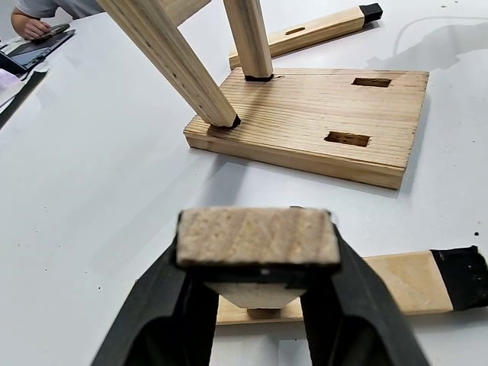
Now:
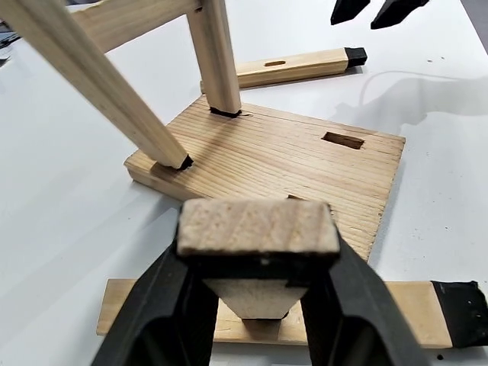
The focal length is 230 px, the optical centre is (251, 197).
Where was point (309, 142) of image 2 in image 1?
[340, 88]
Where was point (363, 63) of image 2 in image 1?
[379, 17]
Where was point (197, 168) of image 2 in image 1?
[245, 124]
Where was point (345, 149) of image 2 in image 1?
[375, 89]
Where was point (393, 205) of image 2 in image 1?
[424, 131]
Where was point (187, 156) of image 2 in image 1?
[236, 116]
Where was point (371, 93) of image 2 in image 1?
[391, 42]
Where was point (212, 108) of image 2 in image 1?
[247, 77]
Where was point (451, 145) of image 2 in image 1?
[472, 76]
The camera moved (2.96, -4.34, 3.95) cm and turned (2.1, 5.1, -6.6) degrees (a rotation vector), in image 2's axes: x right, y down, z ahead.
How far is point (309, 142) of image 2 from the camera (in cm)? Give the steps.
In image 1: (340, 88)
Lens distortion: small
Without the rotation = (340, 88) rotated by (-2.1, -5.1, 6.6) degrees = (327, 111)
Disparity in y = 111 - 142 = -31 px
Pixels from centre = 111 - 197 = -86 px
Depth = (focal length · move down - pixels from centre · move ahead) / disparity = (230 · (-4.34) - (-86) · 3.95) / (-31) = (-998.2 - (-339.7)) / (-31) = -658.5 / (-31) = 21.2 cm
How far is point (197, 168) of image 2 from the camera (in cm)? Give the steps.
In image 1: (245, 124)
Lens distortion: small
Without the rotation = (245, 124) rotated by (-2.1, -5.1, 6.6) degrees = (233, 131)
Disparity in y = 131 - 168 = -37 px
Pixels from centre = 131 - 197 = -66 px
Depth = (focal length · move down - pixels from centre · move ahead) / disparity = (230 · (-4.34) - (-66) · 3.95) / (-37) = (-998.2 - (-260.7)) / (-37) = -737.5 / (-37) = 19.9 cm
